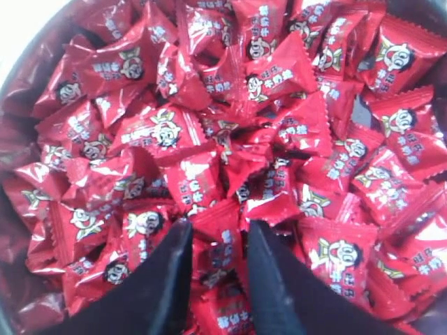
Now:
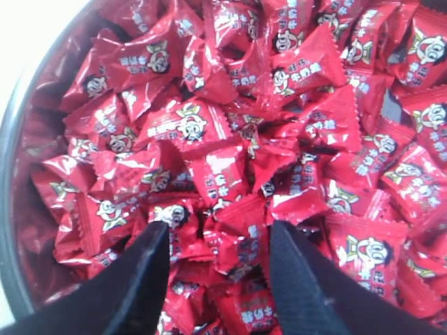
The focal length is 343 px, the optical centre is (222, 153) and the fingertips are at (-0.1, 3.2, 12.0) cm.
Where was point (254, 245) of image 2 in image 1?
[228, 250]
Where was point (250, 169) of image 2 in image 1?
[224, 174]
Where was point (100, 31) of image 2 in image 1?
[73, 37]
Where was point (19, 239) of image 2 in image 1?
out of view
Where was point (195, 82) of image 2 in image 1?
[168, 89]
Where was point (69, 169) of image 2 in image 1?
[41, 176]
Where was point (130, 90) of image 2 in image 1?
[104, 96]
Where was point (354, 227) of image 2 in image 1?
[326, 230]
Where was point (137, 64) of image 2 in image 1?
[110, 71]
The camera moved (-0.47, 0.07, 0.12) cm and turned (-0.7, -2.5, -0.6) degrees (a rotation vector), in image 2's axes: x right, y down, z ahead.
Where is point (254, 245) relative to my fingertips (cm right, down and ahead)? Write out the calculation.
Same point in image 1: (228, 250)
Lens distortion: small
With the camera's turn undone = (228, 250) rotated by (0.7, 2.5, 0.6) degrees = (242, 246)
Parallax in x = 242 - 254 = -12 px
Pixels from centre = 242 - 222 = 20 px
Depth = (focal length * move right - pixels from centre * move ahead) / parallax = (343 * (-0.47) - 20 * 0.12) / (-12) = (-161.21 - 2.4) / (-12) = -163.61 / (-12) = 13.6 cm
Right of the camera = (x - centre x) * depth / focal length = (254 - 222) * 13.6 / 343 = 1.3 cm
Down from the camera = (y - centre y) * depth / focal length = (245 - 153) * 13.6 / 343 = 3.6 cm
From the fingertips = (right, down, depth) - fingertips = (1.3, 3.6, 13.6) - (-0.1, 3.2, 12.0) = (1.4, 0.4, 1.6) cm
Between the fingers? maybe
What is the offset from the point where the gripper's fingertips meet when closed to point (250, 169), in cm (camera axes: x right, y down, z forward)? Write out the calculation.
Same point in image 1: (224, 174)
Lens distortion: small
With the camera's turn undone = (224, 174) rotated by (0.7, 2.5, 0.6) degrees = (239, 170)
Parallax in x = 239 - 250 = -11 px
Pixels from centre = 239 - 222 = 17 px
Depth = (focal length * move right - pixels from centre * move ahead) / parallax = (343 * (-0.47) - 17 * 0.12) / (-11) = (-161.21 - 2.04) / (-11) = -163.25 / (-11) = 14.8 cm
Right of the camera = (x - centre x) * depth / focal length = (250 - 222) * 14.8 / 343 = 1.2 cm
Down from the camera = (y - centre y) * depth / focal length = (169 - 153) * 14.8 / 343 = 0.7 cm
From the fingertips = (right, down, depth) - fingertips = (1.2, 0.7, 14.8) - (-0.1, 3.2, 12.0) = (1.3, -2.5, 2.8) cm
Between the fingers? no
